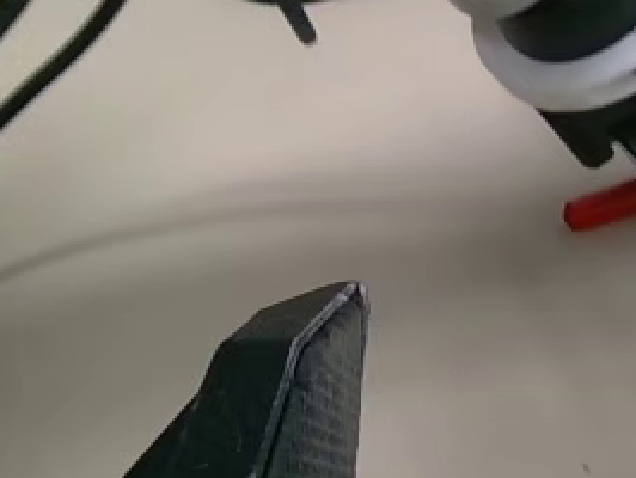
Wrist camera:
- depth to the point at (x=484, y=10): 20.4cm.
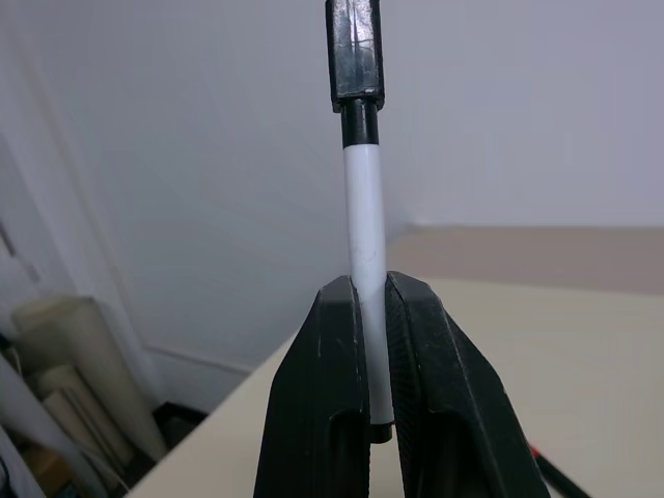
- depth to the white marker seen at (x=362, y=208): 9.7cm.
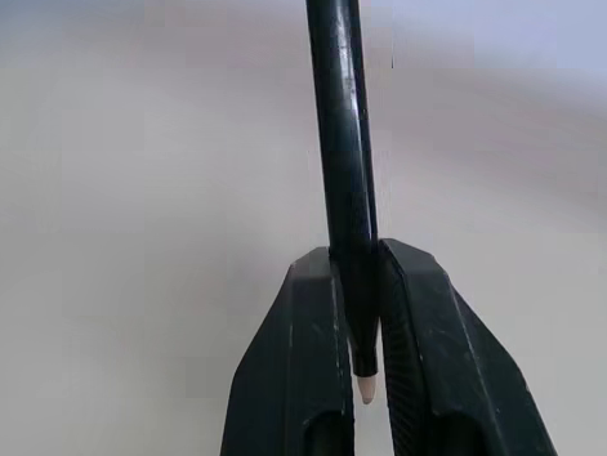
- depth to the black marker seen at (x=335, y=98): 9.2cm.
